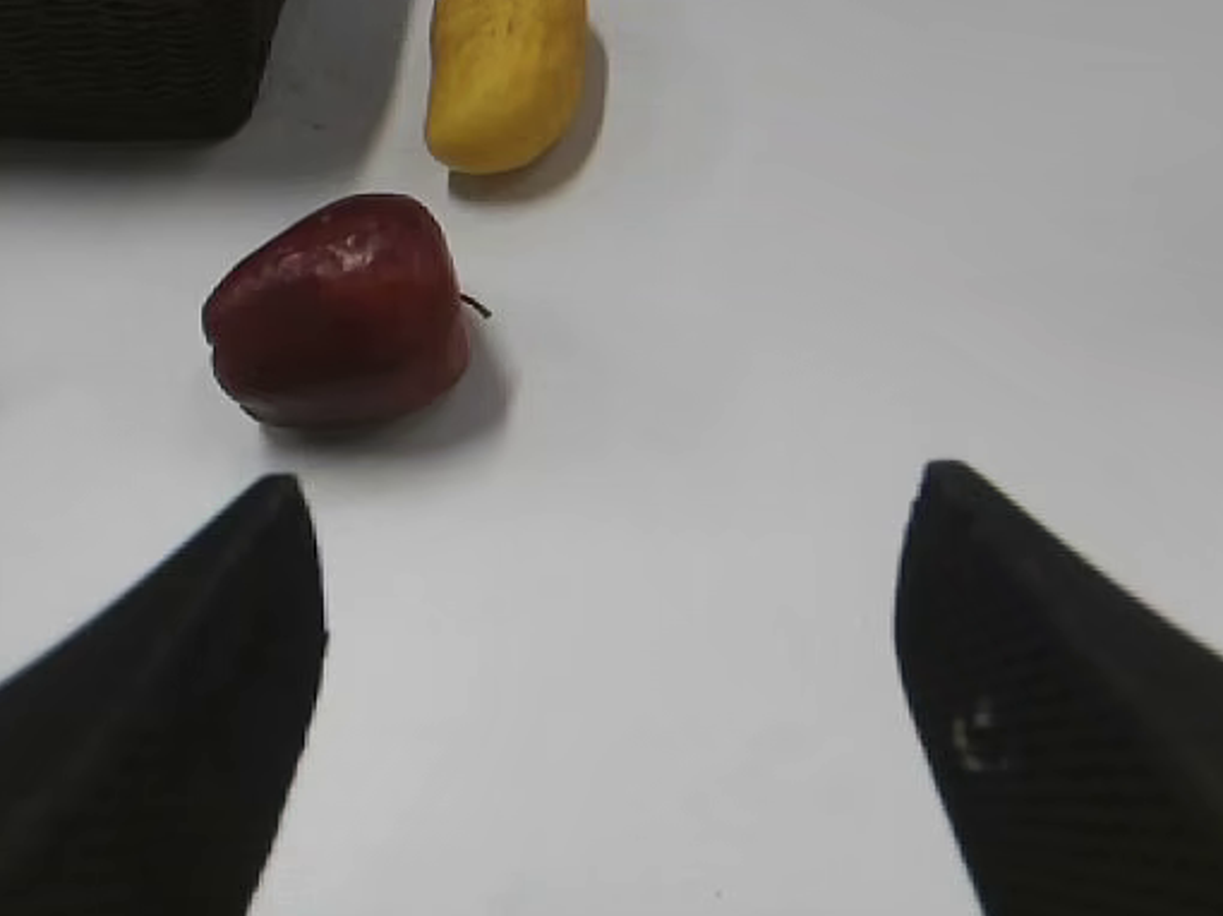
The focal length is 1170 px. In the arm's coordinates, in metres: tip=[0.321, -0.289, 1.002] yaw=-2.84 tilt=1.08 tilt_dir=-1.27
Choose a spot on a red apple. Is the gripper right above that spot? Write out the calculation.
Red apple: at (332, 329)
Going straight down, the gripper lands: below the image
Gap right in the image ≈ -0.079 m
Gap up in the image ≈ 0.160 m
Image right, in the arm's axes = (cos(yaw), sin(yaw)) = (cos(-2.84), sin(-2.84)) = (-0.955, -0.297)
Image up, in the arm's axes = (-sin(yaw), cos(yaw)) = (0.297, -0.955)
Move = gap right * image right + gap up * image up = -0.079 * (-0.955, -0.297) + 0.160 * (0.297, -0.955) = (0.123, -0.129) m
New position = tip + move = (0.321, -0.289) + (0.123, -0.129) = (0.444, -0.418) m
Length of the move = sqrt(0.123^2 + (-0.129)^2) = 0.178 m
Lined up (within 0.02 m)? 0.178 >= 0.02, so no
